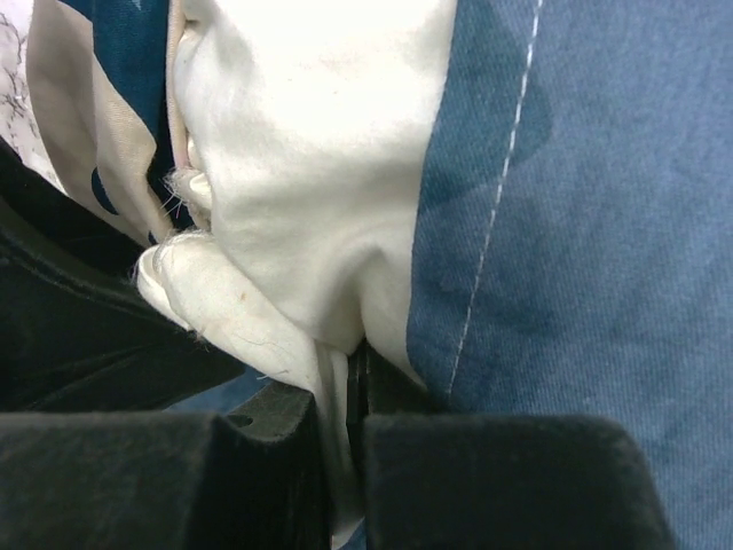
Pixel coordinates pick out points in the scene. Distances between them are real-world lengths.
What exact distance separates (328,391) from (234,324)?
2.5 centimetres

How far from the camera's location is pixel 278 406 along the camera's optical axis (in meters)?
0.081

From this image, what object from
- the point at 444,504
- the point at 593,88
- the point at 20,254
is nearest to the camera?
the point at 444,504

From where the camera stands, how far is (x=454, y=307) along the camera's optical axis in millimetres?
79

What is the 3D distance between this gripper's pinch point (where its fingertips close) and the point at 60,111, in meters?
0.127

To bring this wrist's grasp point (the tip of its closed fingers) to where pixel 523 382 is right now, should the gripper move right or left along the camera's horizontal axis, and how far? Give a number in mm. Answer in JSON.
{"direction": "right", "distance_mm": 33}

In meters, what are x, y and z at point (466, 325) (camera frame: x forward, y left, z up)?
(0.079, -0.017, -0.009)

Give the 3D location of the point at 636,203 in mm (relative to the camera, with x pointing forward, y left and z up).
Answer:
(64, -39, 11)

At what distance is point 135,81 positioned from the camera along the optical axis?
0.374 ft

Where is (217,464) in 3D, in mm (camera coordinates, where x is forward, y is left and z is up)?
(32, 11, -13)

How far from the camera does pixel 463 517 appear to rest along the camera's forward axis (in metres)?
0.030

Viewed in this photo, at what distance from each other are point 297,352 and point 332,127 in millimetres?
47

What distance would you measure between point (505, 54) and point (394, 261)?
3.7 centimetres

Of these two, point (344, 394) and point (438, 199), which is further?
point (344, 394)

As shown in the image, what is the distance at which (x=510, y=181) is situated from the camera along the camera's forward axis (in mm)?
67

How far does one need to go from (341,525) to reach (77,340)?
0.083 metres

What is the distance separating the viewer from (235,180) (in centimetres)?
8.1

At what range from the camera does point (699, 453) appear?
0.072 m

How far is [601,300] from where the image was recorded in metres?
0.069

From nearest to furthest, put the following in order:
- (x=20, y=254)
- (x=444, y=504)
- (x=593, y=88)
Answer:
1. (x=444, y=504)
2. (x=593, y=88)
3. (x=20, y=254)

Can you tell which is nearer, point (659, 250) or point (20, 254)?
point (659, 250)

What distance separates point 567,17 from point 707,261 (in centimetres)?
4.0

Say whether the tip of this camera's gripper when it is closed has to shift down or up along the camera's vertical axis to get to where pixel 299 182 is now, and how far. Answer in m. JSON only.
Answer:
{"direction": "up", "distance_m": 0.034}

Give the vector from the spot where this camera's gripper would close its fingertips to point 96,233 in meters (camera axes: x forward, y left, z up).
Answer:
(0.008, 0.089, 0.034)

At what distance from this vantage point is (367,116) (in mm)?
70

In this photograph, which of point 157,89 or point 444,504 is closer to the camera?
point 444,504

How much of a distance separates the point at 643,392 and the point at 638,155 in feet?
0.122
